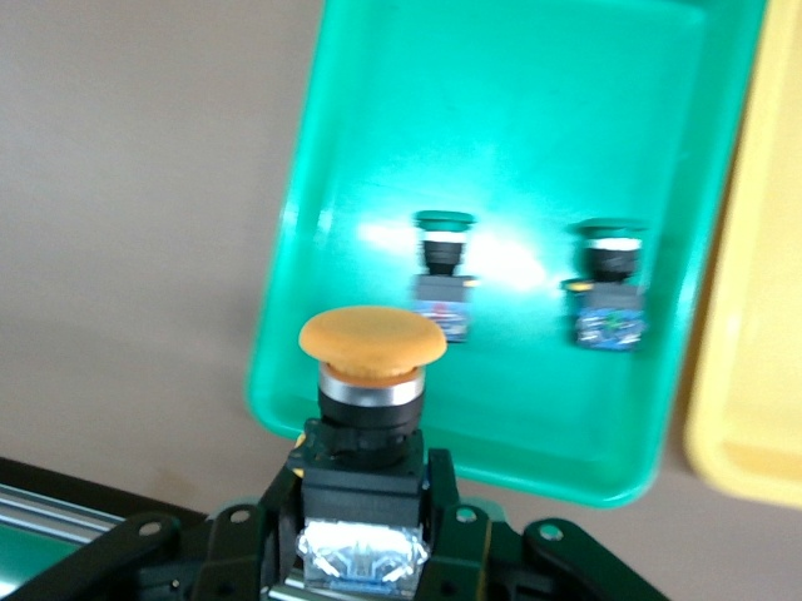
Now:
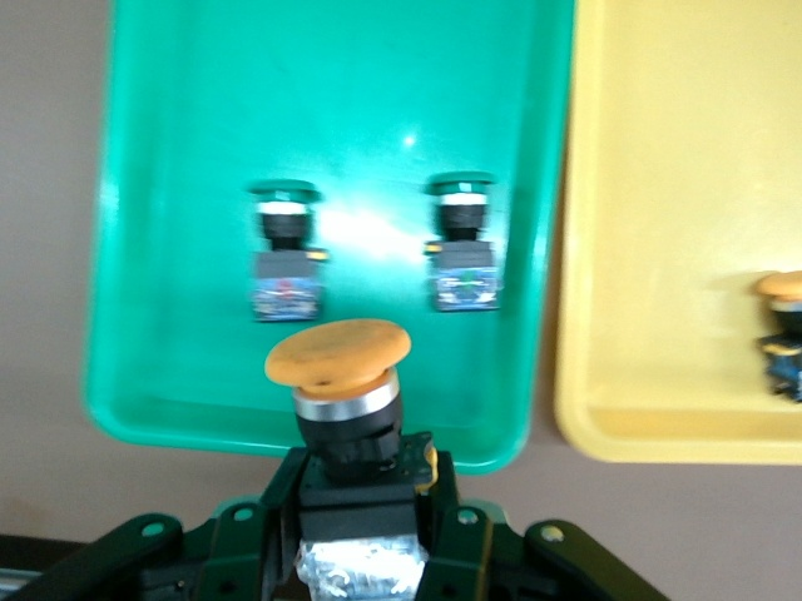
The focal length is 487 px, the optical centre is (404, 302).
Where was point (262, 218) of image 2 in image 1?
[423, 244]
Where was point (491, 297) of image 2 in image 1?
[635, 338]
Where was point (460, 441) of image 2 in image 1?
[582, 473]
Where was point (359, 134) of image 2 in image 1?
[515, 173]
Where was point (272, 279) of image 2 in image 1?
[428, 301]
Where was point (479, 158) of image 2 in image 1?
[629, 204]
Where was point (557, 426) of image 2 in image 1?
[681, 471]
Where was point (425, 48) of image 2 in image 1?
[587, 96]
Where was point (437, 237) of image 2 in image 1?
[583, 277]
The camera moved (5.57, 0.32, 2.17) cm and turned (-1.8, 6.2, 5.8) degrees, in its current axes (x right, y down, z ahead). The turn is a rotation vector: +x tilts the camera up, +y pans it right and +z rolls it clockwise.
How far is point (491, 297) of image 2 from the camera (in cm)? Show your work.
Same point in image 1: (635, 338)
Lens distortion: small
Corrected for the turn = (635, 338) rotated by (1.8, -6.2, -5.8) degrees = (575, 302)
Disparity in x = 575 − 491 = 84 px
Pixels from centre = 575 − 404 = 171 px
Depth = (focal length × move right − pixels from centre × move ahead) / disparity = (487 × 5.57 − 171 × 2.17) / 84 = (2712.59 − 371.07) / 84 = 2341.52 / 84 = 27.9 cm
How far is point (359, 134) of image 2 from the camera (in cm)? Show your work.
Same point in image 1: (515, 173)
Lens distortion: small
Corrected for the turn = (515, 173) rotated by (1.8, -6.2, -5.8) degrees = (447, 151)
Disparity in x = 447 − 359 = 88 px
Pixels from centre = 447 − 404 = 43 px
Depth = (focal length × move right − pixels from centre × move ahead) / disparity = (487 × 5.57 − 43 × 2.17) / 88 = (2712.59 − 93.31) / 88 = 2619.28 / 88 = 29.8 cm
